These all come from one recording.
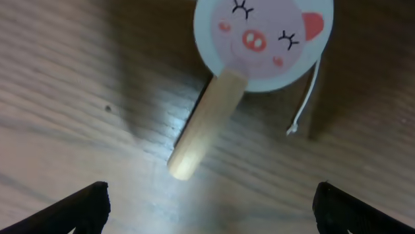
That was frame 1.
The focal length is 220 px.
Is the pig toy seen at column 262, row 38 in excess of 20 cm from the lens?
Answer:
no
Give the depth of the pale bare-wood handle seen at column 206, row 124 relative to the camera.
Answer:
9.3 cm
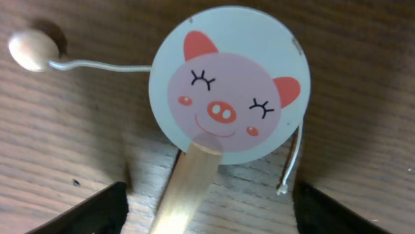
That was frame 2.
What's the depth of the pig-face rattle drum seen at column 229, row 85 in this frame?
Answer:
6.5 cm
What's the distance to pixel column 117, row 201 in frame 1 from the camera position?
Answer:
14.2 cm
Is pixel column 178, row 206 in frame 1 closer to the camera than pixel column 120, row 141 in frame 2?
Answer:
no
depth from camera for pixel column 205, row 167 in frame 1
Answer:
12.3 cm
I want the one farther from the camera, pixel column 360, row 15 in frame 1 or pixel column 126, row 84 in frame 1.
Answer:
pixel column 126, row 84 in frame 1
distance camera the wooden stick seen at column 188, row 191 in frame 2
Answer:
7.9 cm
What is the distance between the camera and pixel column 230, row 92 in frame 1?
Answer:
8.7 cm
